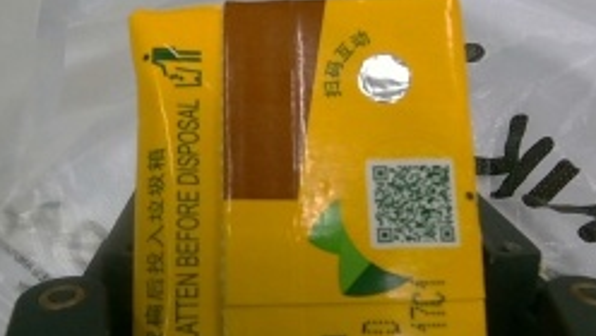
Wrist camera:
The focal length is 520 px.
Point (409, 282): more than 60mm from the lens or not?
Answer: no
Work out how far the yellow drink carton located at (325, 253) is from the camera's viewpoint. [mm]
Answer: ~48mm
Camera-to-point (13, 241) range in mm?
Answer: ~155mm
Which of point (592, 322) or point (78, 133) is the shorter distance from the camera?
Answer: point (592, 322)
